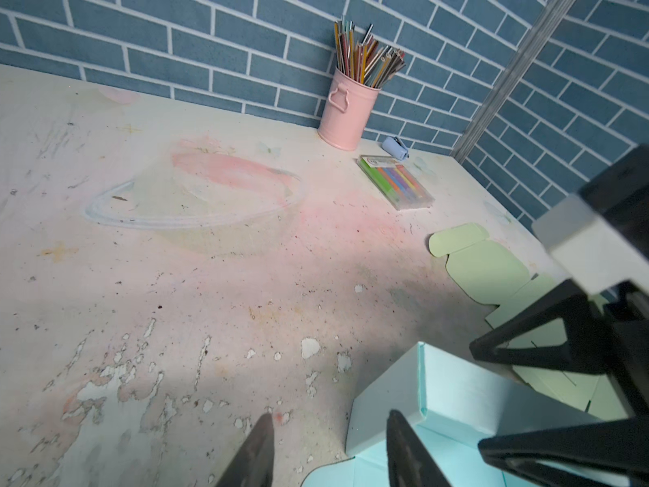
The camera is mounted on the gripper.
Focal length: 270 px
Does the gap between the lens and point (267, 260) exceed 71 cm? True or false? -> false
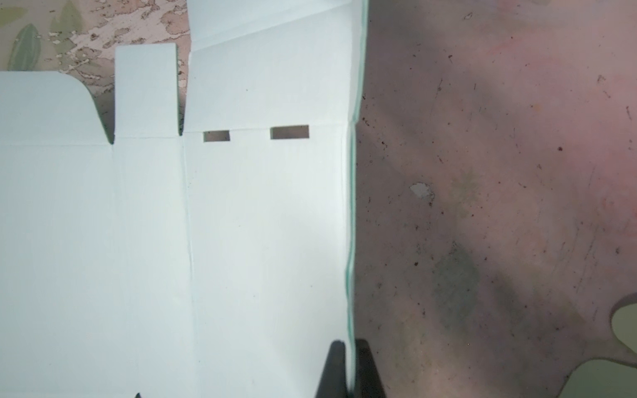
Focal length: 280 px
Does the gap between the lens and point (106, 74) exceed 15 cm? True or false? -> true
